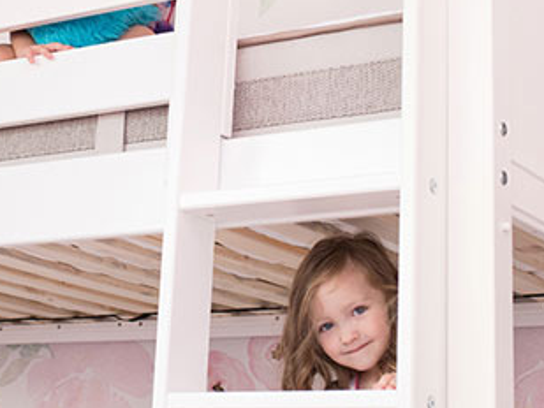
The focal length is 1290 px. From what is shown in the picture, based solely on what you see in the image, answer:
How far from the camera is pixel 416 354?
123 cm

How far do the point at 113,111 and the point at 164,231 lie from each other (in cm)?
21

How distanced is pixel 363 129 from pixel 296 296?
0.44 metres

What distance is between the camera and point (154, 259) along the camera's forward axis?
1838 millimetres

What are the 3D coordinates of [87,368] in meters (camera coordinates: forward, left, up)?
(2.74, 0.39, -0.35)

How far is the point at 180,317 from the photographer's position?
1414mm

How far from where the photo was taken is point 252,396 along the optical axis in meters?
1.32

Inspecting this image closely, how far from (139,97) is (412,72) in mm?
395

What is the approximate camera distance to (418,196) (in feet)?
4.17

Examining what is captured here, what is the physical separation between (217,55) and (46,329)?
132cm

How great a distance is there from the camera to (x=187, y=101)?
1.48 meters

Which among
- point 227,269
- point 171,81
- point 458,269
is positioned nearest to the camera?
point 458,269

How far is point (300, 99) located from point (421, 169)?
27cm

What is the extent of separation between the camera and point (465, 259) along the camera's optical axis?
1281 mm

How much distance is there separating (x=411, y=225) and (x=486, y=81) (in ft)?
0.56

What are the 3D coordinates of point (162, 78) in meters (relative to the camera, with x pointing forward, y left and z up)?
(1.54, 0.13, 0.15)

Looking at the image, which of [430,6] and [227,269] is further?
[227,269]

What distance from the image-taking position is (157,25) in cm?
191

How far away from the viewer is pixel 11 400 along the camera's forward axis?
2.83m

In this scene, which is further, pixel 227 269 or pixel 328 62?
pixel 227 269

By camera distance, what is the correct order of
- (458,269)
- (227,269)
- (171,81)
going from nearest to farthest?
(458,269)
(171,81)
(227,269)

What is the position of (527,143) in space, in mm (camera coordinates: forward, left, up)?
(1387, -270, 65)
